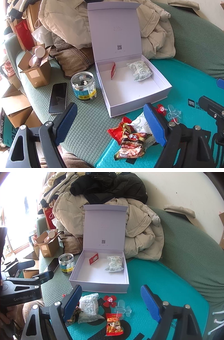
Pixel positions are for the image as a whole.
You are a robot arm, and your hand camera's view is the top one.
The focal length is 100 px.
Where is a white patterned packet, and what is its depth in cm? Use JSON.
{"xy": [139, 71], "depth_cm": 37.5}
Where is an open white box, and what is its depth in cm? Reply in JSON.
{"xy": [137, 103], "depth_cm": 27.6}
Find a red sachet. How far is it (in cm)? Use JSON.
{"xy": [113, 70], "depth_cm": 40.6}
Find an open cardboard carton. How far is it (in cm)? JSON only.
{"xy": [36, 70], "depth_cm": 31.5}
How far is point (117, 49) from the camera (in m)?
0.411
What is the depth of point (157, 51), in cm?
50.4
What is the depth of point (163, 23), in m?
0.475
